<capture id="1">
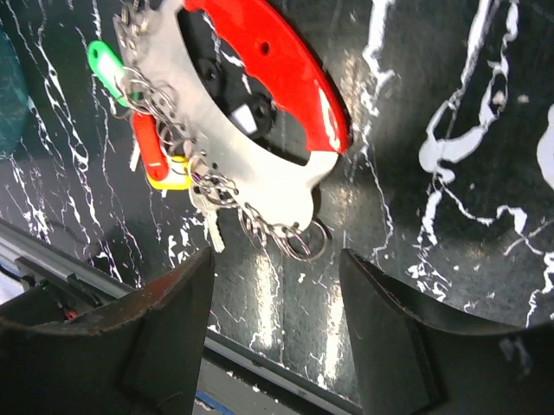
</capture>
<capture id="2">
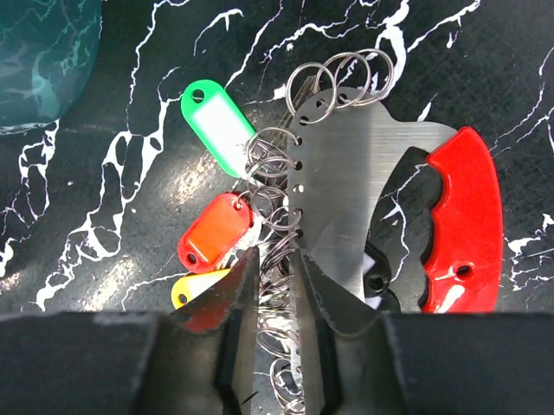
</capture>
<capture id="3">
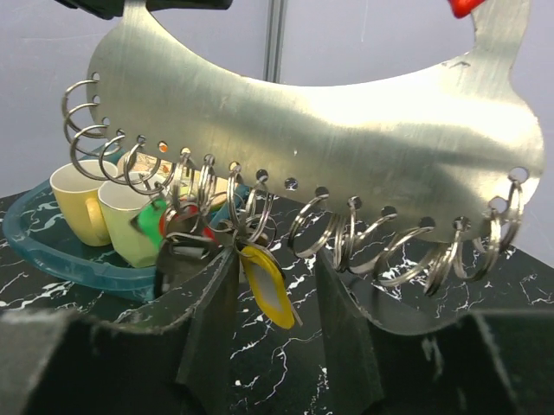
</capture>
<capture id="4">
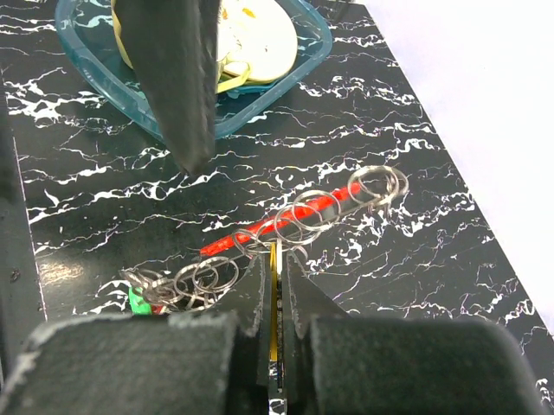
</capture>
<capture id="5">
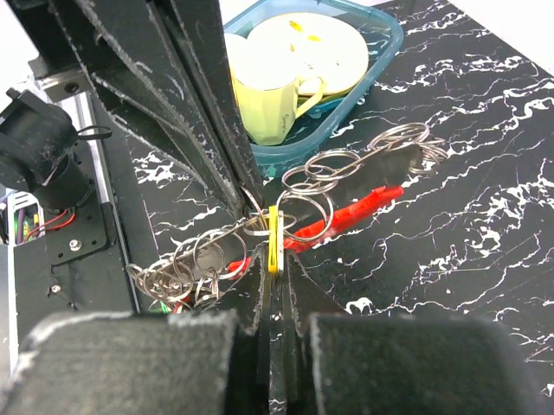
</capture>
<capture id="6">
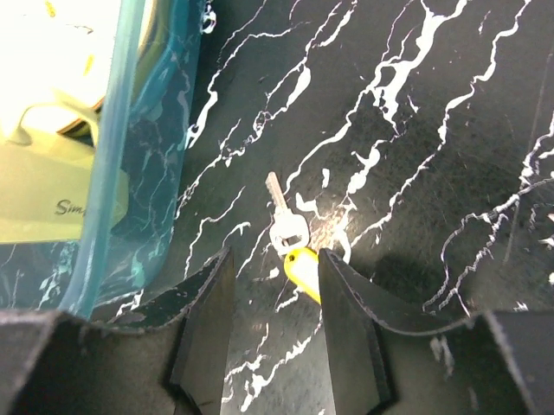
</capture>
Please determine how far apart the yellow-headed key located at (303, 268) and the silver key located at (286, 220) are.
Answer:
33 mm.
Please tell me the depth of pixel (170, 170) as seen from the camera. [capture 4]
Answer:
437 mm.
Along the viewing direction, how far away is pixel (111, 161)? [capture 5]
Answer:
499 mm.
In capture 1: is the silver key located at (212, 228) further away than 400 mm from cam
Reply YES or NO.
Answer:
NO.
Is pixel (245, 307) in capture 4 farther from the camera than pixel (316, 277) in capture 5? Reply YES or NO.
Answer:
NO.
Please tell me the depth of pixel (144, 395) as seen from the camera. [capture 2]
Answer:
39 mm.
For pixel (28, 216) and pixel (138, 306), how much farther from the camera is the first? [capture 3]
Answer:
93 mm.
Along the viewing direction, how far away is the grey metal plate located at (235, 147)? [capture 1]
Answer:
187 mm.
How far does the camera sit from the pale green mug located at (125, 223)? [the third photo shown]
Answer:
392 mm.
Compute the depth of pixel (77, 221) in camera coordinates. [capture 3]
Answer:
433 mm.
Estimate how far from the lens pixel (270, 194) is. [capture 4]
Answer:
480 mm.
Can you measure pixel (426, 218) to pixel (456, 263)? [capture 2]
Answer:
23 mm.
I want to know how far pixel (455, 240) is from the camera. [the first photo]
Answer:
149 mm.
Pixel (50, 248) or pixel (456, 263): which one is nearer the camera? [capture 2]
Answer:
Pixel (456, 263).
